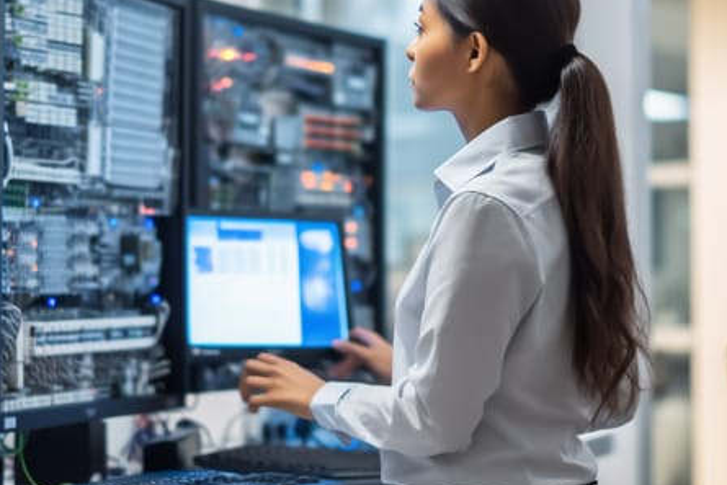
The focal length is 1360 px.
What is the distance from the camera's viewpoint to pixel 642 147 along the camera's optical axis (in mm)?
3591

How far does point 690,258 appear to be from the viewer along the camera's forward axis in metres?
6.36

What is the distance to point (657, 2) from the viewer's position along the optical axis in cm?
646

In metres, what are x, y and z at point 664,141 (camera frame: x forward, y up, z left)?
(6.43, 0.48, -1.42)

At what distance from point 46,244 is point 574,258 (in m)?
0.93

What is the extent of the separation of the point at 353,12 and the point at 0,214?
8.84 feet

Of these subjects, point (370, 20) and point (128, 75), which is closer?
point (128, 75)

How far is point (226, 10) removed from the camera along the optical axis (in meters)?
2.75

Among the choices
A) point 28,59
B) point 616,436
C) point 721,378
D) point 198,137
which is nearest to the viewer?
point 28,59

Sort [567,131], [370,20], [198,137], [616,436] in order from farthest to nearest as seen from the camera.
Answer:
[370,20] > [616,436] > [198,137] > [567,131]

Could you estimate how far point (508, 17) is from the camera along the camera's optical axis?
1749mm

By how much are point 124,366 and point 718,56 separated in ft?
15.1

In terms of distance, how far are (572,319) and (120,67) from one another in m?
1.08

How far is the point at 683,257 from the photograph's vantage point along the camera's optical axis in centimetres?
637

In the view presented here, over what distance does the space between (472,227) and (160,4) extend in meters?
1.14

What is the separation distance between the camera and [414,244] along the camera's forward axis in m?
4.62

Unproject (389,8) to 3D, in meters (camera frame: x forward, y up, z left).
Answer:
(4.56, 0.78, -0.09)

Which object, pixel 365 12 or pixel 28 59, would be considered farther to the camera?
pixel 365 12

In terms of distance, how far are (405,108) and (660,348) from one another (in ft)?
8.19

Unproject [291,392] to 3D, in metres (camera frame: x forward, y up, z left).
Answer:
(1.96, -0.22, 0.10)

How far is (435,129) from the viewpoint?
4.32 metres

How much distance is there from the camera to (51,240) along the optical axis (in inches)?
88.0
